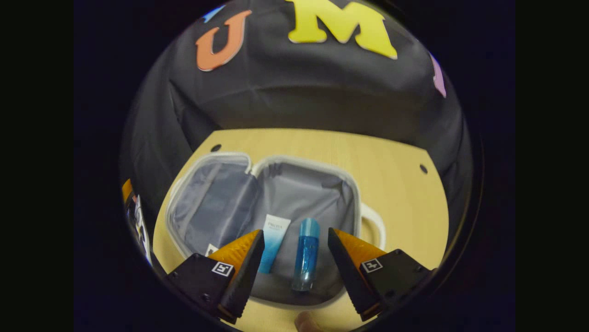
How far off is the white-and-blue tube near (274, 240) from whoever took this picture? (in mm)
240 mm
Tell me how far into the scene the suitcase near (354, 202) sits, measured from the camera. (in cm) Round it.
24 cm
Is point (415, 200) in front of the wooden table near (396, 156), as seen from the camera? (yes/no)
Yes
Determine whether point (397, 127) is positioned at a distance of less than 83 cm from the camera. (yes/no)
Yes
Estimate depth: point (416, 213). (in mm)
270 mm
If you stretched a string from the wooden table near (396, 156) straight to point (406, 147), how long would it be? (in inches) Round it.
4 in
